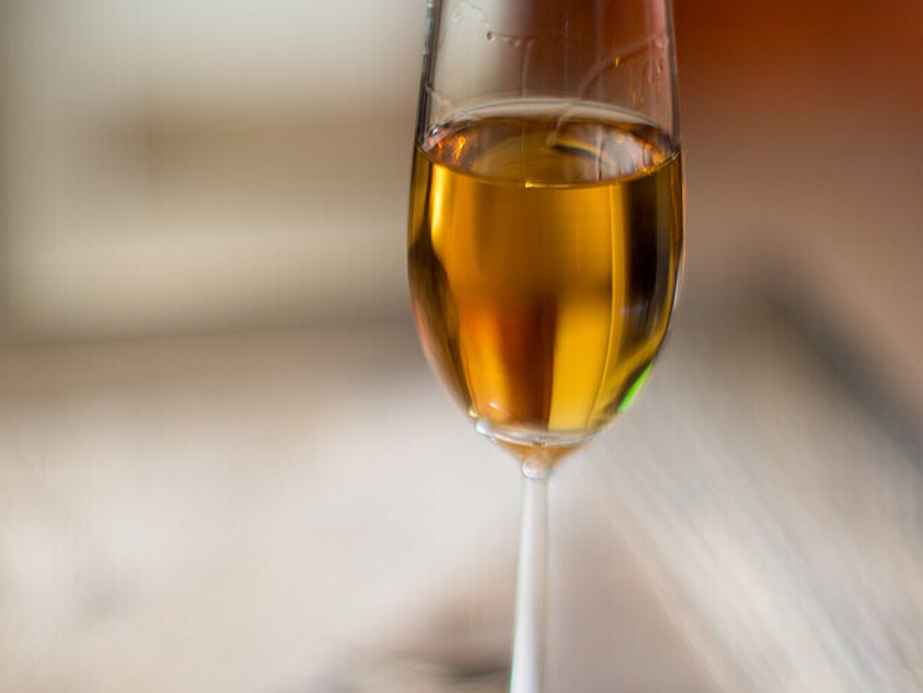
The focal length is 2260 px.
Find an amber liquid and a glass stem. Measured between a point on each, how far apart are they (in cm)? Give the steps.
Amber liquid: at (545, 266), depth ≈ 38.2 cm
Glass stem: at (527, 631), depth ≈ 41.3 cm
Difference in the image plane ≈ 6.3 cm
Depth difference = 41.3 - 38.2 = 3.1 cm
Total distance = sqrt(difference in the image plane^2 + depth difference^2) = sqrt(6.3^2 + 3.1^2) = 7.0 cm
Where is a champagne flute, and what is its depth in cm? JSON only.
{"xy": [541, 379], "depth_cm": 39.1}
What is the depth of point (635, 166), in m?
0.386
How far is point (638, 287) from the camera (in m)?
0.387
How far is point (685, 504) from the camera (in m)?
0.520
